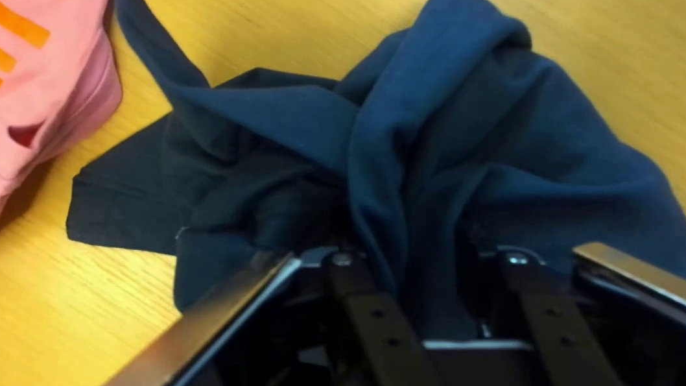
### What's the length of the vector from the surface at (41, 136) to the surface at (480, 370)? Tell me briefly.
Straight line: 201 mm.

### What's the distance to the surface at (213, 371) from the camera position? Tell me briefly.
Looks like 88 mm.

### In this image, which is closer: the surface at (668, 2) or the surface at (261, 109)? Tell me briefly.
the surface at (261, 109)

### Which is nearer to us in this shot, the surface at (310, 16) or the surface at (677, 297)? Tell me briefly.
The surface at (677, 297), by the look of it.

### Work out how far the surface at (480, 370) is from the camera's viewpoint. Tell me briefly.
Somewhere near 90 mm.

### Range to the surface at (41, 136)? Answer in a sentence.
It's 202 mm away.

